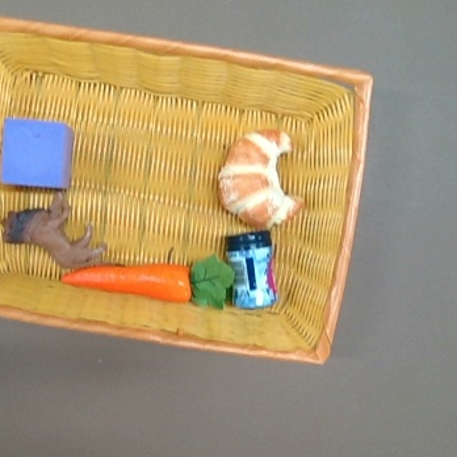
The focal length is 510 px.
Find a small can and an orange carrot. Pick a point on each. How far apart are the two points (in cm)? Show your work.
Small can: pixel (248, 250), depth: about 51.9 cm
Orange carrot: pixel (163, 281), depth: about 53.8 cm
Offset across the image: about 9.3 cm
Depth offset = 53.8 - 51.9 = 1.9 cm
Distance = sqrt(offset across the image^2 + depth offset^2) = sqrt(9.3^2 + 1.9^2) = 9.5 cm
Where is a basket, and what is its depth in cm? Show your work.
Position in the image: (155, 108)
Edges: (126, 337), (170, 40)
Apparent size = sqrt((170 - 126)^2 + (337 - 40)^2) = 300 px
Actual size: about 28.5 cm
Depth = focal length * actual size / apparent size = 510 * 28.5 / 300 = 48.5 cm
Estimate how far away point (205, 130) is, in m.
0.539
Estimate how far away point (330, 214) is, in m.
0.515
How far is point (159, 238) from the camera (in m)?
0.559
